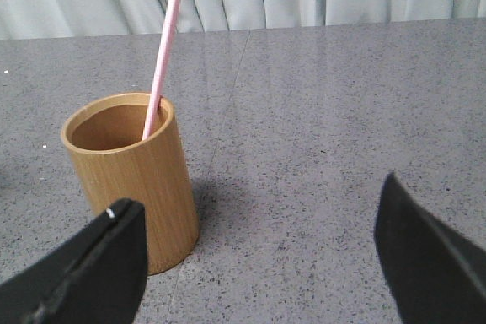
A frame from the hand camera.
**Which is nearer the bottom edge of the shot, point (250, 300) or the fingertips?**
Point (250, 300) is closer to the bottom edge than the fingertips.

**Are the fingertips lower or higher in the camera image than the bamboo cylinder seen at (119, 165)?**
In the camera image, the fingertips appear lower than the bamboo cylinder seen at (119, 165).

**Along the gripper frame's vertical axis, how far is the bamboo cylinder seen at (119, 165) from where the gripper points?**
Go 6 centimetres down.

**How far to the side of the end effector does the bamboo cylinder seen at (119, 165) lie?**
Roughly 9 centimetres left.

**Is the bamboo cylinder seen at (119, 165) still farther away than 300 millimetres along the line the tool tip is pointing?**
no

